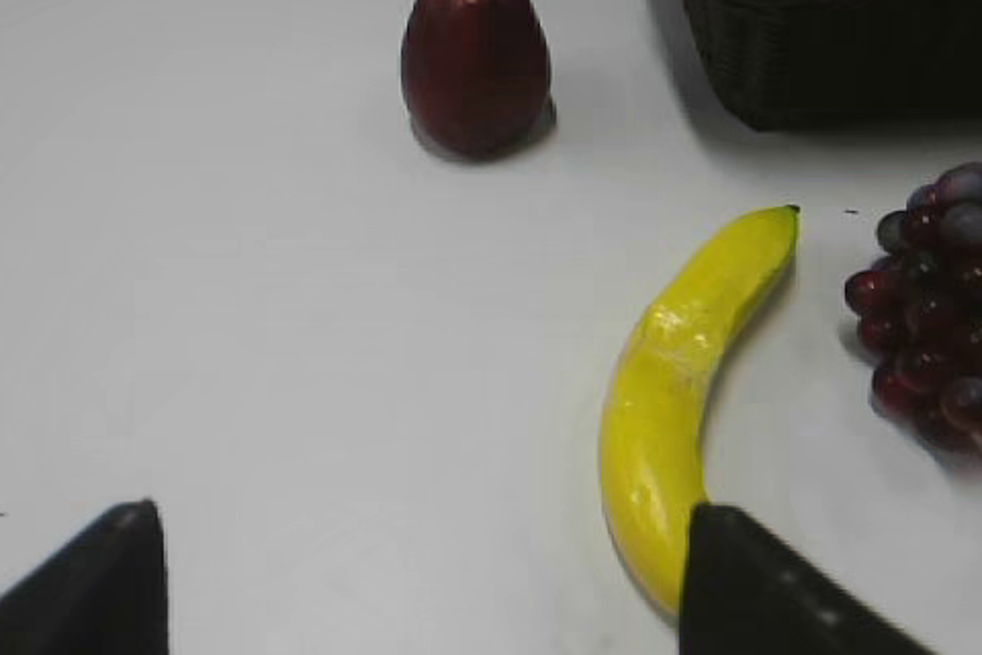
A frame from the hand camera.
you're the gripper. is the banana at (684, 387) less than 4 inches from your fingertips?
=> No.
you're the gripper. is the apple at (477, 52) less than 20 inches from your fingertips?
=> Yes.
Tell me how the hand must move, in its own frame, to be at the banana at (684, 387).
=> 3.8 inches to the right, 3.1 inches down and 8.6 inches forward.
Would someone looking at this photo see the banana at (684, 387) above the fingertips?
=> Yes.
